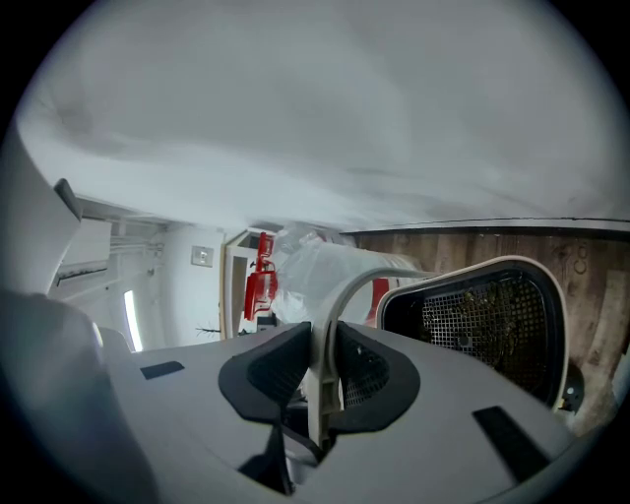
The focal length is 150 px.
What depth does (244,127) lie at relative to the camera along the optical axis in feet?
0.422

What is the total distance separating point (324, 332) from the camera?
0.314ft

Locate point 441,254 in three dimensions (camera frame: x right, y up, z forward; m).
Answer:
(0.385, -0.025, 0.398)

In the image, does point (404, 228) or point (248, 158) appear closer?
point (248, 158)

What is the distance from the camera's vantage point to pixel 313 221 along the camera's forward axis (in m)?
0.680

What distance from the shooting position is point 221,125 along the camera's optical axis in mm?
122

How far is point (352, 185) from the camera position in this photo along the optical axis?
10.13 inches

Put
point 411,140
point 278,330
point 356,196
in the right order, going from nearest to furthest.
1. point 278,330
2. point 411,140
3. point 356,196

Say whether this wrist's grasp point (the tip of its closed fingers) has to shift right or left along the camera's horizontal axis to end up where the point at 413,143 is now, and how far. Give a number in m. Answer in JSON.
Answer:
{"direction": "right", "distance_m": 0.102}

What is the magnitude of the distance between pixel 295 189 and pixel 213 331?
395.3 cm

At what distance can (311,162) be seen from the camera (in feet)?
0.663

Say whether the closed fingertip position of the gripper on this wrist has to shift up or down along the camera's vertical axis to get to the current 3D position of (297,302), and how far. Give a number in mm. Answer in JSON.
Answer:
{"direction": "down", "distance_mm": 66}

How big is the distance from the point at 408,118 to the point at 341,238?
0.750m

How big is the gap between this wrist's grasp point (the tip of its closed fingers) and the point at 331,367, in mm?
39

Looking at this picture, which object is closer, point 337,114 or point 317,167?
point 337,114

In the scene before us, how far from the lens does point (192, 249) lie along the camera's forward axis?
8.453 feet

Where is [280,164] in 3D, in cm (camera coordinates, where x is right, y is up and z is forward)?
(-6.5, 13.1, 21.6)

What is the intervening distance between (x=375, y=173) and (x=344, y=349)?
0.724 ft

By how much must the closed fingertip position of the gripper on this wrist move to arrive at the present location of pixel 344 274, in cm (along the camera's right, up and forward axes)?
(6.0, -1.0, 22.8)

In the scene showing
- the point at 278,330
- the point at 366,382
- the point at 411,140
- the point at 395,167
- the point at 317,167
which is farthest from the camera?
the point at 317,167

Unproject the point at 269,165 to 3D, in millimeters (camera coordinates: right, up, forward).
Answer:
(-85, 134, 221)

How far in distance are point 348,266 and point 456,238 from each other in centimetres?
34.4

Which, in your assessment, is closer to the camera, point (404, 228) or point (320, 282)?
point (320, 282)

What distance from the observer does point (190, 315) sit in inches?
97.65

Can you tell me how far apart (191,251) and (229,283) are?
2.845 metres

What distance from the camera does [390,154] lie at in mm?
147

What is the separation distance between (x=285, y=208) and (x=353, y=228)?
0.339 meters
